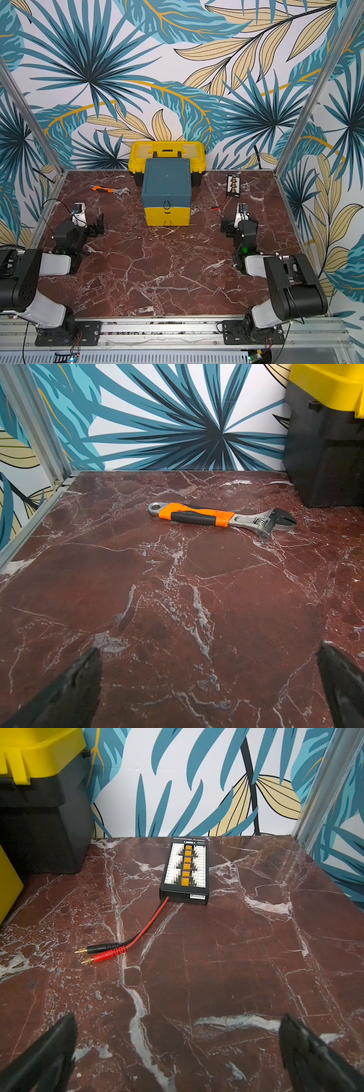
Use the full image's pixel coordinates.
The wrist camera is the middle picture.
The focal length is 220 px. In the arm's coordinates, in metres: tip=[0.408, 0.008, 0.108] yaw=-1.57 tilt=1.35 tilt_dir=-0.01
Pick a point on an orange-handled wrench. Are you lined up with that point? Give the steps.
Orange-handled wrench: pixel (220, 518)
Spot straight below the gripper: (205, 718)
Error right in the image: about 0.016 m
Error up in the image: about 0.196 m
Image right, in the arm's axes = (cos(yaw), sin(yaw)) = (cos(-1.57), sin(-1.57)) = (0.001, -1.000)
Image up, in the arm's axes = (-sin(yaw), cos(yaw)) = (1.000, 0.001)
Move = error right * image right + error up * image up = 0.016 * (0.001, -1.000) + 0.196 * (1.000, 0.001) = (0.196, -0.016) m
New position = tip + move = (0.408, 0.008) + (0.196, -0.016) = (0.604, -0.008) m
Distance to move = sqrt(0.196^2 + (-0.016)^2) = 0.197 m
Lined up (within 0.02 m)? 0.197 >= 0.02, so no
